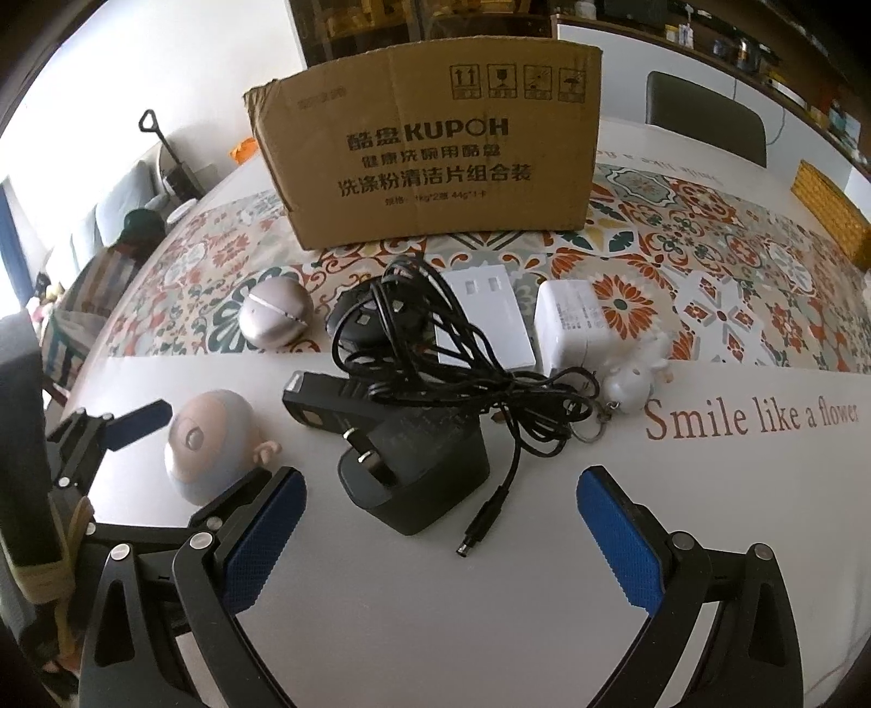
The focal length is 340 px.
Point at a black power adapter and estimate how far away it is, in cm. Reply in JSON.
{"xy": [418, 463], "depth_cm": 10.9}
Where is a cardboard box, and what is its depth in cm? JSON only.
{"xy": [473, 134], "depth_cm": 16.7}
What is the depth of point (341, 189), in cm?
20.4
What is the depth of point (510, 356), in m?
0.16
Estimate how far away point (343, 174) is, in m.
0.19
